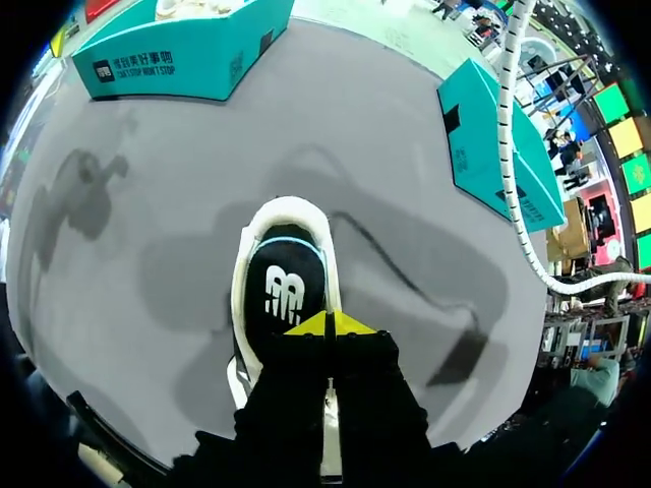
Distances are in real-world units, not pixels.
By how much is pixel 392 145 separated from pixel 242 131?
22.1cm

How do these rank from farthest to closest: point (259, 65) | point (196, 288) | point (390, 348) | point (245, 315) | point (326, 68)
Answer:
1. point (326, 68)
2. point (259, 65)
3. point (196, 288)
4. point (245, 315)
5. point (390, 348)

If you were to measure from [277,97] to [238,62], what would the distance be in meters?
0.08

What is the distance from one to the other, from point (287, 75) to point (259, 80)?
0.157 ft

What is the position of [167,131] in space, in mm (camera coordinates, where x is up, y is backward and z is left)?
(141, -209, 224)

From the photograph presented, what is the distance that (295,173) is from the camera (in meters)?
0.25

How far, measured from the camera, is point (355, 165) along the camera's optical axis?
28.0 cm

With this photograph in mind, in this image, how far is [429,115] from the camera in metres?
0.36

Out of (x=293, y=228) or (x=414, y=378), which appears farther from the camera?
(x=414, y=378)

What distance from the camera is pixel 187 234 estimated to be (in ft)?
0.66

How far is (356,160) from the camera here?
0.28 metres

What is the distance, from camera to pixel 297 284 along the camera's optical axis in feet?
0.50

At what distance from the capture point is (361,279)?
25.0 centimetres

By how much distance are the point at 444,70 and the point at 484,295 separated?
65.5cm

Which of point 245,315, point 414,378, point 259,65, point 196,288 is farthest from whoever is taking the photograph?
point 259,65

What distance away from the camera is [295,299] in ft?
0.50

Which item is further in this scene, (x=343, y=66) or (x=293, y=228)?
(x=343, y=66)

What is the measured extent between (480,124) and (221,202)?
1.378 ft

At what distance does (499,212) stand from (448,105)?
10.60 inches

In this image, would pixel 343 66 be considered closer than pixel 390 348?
No

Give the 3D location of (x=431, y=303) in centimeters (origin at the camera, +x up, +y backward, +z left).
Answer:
(-10.0, -27.5, -14.6)

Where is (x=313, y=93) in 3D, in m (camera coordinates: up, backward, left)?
(0.222, -0.287, 0.026)

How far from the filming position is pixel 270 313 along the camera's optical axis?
0.485ft
